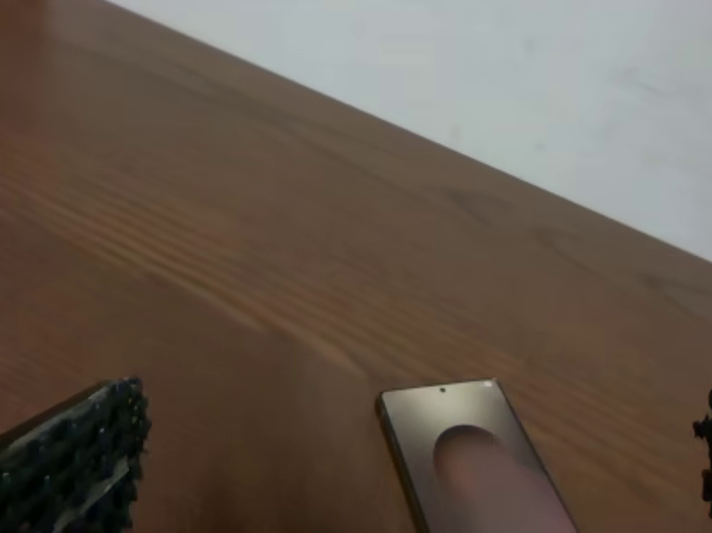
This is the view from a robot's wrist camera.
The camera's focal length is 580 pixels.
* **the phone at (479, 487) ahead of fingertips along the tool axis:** 4.8 in
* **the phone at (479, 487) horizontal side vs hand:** Right
